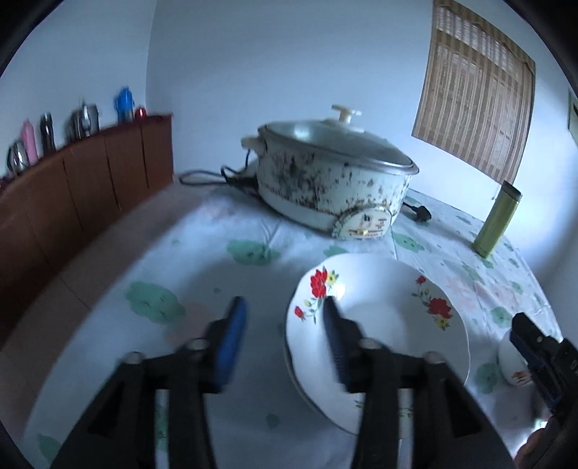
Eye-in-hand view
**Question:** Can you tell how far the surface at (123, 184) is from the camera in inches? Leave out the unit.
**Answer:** 58.1

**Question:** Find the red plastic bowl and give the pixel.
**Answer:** not in this picture

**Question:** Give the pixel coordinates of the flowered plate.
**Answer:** (383, 310)

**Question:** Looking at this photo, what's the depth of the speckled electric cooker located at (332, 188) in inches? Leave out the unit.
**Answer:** 10.5

